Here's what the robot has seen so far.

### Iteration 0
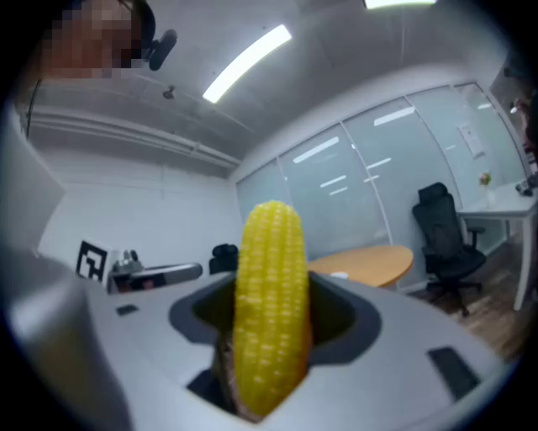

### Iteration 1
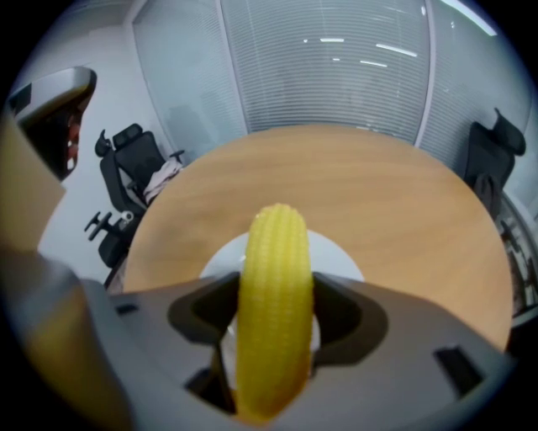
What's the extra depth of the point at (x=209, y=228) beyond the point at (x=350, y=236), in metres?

approx. 0.04 m

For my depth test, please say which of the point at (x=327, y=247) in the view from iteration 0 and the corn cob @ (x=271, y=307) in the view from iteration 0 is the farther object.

the point at (x=327, y=247) in the view from iteration 0

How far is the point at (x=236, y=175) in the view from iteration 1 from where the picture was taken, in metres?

approx. 0.27 m

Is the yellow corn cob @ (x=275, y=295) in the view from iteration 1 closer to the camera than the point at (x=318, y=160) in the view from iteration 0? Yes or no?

yes

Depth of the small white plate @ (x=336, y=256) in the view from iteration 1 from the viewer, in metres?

approx. 0.10 m

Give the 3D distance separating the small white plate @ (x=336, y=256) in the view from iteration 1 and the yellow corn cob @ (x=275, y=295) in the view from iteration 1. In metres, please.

approx. 0.07 m

